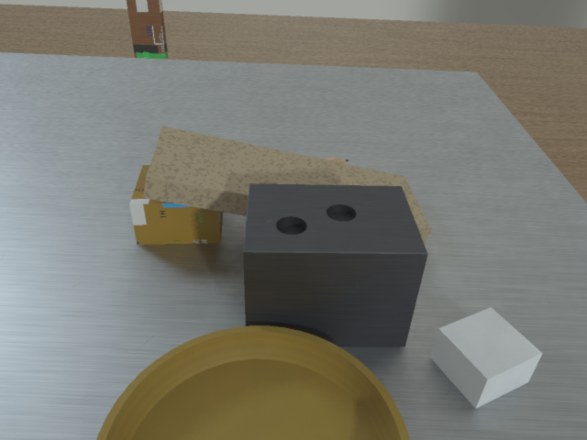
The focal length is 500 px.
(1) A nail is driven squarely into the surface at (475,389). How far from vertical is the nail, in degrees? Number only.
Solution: 90
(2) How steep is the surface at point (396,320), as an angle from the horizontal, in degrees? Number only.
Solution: 90
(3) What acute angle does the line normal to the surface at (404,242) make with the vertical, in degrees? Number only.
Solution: 0
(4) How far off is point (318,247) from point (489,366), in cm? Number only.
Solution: 10
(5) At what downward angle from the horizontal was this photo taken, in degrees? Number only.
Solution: 35
